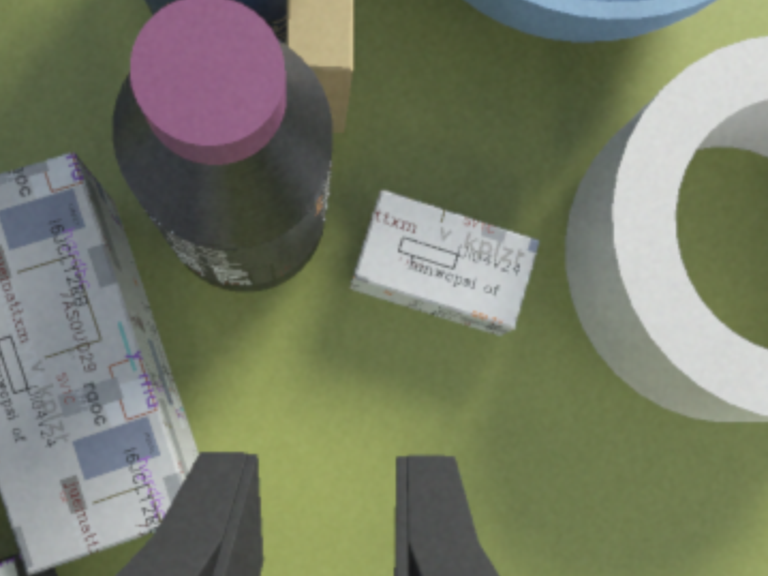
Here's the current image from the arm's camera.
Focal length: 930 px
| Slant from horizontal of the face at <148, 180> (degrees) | 62 |
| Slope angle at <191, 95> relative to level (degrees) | 0 |
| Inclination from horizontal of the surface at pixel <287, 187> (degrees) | 62 |
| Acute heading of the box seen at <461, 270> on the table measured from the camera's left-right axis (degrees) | 17 |
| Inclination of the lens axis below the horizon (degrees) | 80 |
